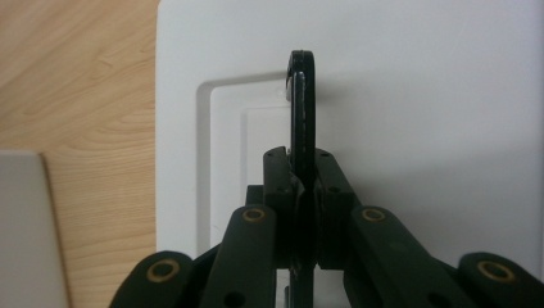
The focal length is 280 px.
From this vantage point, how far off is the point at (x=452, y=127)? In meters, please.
0.140 meters, roughly.

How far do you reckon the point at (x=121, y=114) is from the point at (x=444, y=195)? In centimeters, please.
25.0 centimeters

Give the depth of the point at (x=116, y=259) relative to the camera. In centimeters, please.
Its depth is about 24.8 centimeters.

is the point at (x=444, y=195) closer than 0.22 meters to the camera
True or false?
True.

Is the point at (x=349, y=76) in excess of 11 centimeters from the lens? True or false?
True.

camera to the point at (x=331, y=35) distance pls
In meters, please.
Close to 0.163 meters.

